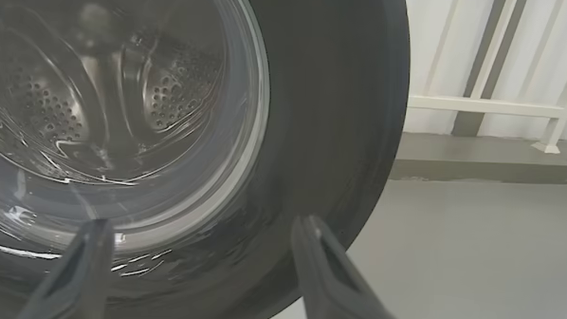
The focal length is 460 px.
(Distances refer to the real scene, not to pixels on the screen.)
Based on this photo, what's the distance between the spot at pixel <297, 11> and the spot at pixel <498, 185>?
Around 5.4 feet.
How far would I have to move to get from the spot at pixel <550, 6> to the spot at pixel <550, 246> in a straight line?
Around 3.1 feet.
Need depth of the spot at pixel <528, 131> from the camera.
Around 6.9 feet.
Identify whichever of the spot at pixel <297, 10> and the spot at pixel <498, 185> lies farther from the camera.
The spot at pixel <498, 185>.
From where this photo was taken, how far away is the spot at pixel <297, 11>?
Around 1.1 feet.
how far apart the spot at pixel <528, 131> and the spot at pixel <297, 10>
Around 6.6 feet.
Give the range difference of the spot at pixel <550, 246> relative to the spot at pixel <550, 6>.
Around -1.5 feet.
